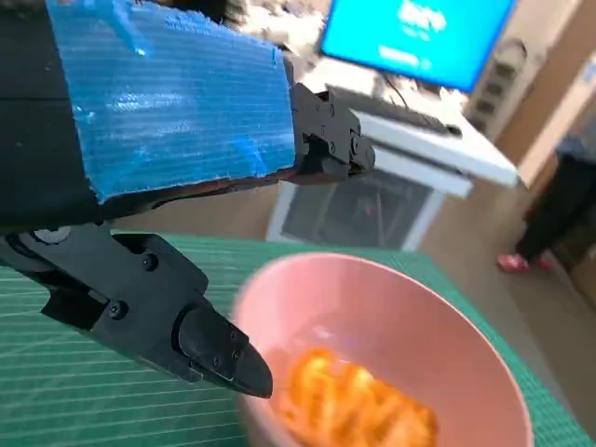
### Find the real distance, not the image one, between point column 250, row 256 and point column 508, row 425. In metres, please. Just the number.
0.30

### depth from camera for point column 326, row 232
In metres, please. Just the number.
1.63

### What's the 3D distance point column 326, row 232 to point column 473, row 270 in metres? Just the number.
1.01

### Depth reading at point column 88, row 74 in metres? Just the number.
0.05

